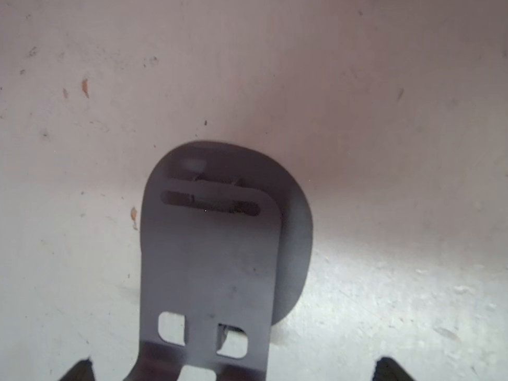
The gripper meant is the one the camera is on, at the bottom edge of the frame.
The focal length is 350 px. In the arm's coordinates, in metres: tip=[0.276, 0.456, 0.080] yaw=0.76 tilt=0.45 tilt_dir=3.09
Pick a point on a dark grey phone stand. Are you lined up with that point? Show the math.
Dark grey phone stand: at (214, 268)
Spot straight below the gripper: (286, 279)
Offset right in the image ~ -0.027 m
Offset up in the image ~ 0.008 m
Image right, in the arm's axes = (cos(yaw), sin(yaw)) = (cos(0.76), sin(0.76)) = (0.725, 0.689)
Image up, in the arm's axes = (-sin(yaw), cos(yaw)) = (-0.689, 0.725)
Move = offset right * image right + offset up * image up = -0.027 * (0.725, 0.689) + 0.008 * (-0.689, 0.725) = (-0.025, -0.013) m
Target = tip + move = (0.276, 0.456) + (-0.025, -0.013) = (0.251, 0.443) m
Distance to move = sqrt((-0.025)**2 + (-0.013)**2) = 0.028 m
Lined up (within 0.02 m)? 0.028 >= 0.02, so no
